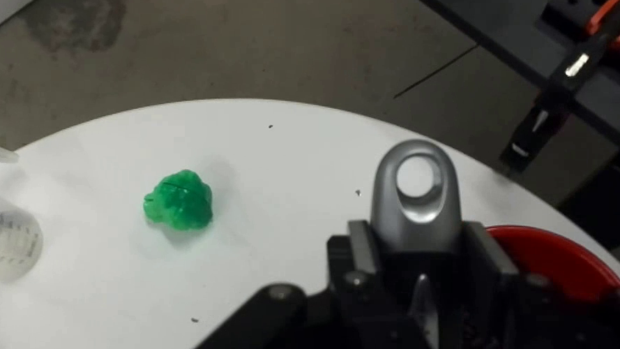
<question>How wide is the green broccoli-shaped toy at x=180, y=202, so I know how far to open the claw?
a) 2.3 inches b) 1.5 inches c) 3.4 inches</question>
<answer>a) 2.3 inches</answer>
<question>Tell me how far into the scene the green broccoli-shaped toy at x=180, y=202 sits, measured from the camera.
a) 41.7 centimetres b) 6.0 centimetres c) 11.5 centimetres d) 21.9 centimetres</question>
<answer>a) 41.7 centimetres</answer>
